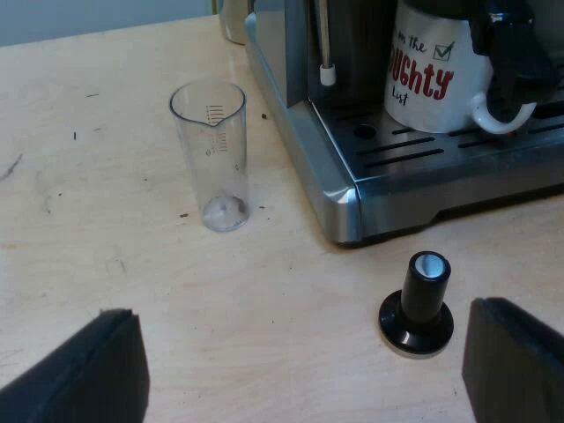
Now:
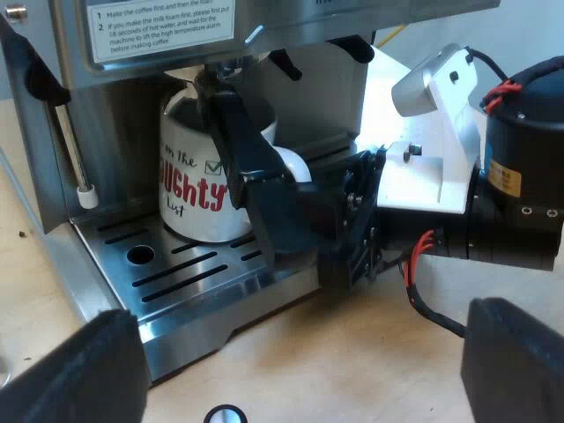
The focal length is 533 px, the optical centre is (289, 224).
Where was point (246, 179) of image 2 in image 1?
[494, 19]
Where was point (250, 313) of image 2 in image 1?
[459, 198]
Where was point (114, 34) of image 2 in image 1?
out of view
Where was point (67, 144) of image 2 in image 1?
[321, 20]
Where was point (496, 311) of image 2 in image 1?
on the gripper
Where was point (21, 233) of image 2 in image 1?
[263, 115]
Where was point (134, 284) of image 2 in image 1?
[357, 153]
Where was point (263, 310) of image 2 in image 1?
[472, 199]
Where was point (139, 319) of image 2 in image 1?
[359, 180]
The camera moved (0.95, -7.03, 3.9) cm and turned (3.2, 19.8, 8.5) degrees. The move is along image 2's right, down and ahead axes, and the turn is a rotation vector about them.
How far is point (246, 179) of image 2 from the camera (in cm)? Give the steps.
Match in image 1: (494, 19)
Lens distortion: small
Without the rotation = (494, 19) rotated by (-3.2, -19.8, -8.5) degrees = (272, 51)
Parallax in y = 51 - 179 = -128 px
Pixels from centre = 51 - 224 = -173 px
Depth = (focal length × move down - pixels from centre × move ahead) / parallax = (533 × (-7.03) - (-173) × 3.9) / (-128) = (-3746.99 - (-674.7)) / (-128) = -3072.29 / (-128) = 24.0 cm
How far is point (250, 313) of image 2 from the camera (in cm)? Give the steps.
Match in image 1: (459, 198)
Lens distortion: small
Without the rotation = (459, 198) rotated by (-3.2, -19.8, -8.5) degrees = (267, 218)
Parallax in y = 218 - 313 = -95 px
Pixels from centre = 218 - 224 = -6 px
Depth = (focal length × move down - pixels from centre × move ahead) / parallax = (533 × (-7.03) - (-6) × 3.9) / (-95) = (-3746.99 - (-23.4)) / (-95) = -3723.59 / (-95) = 39.2 cm
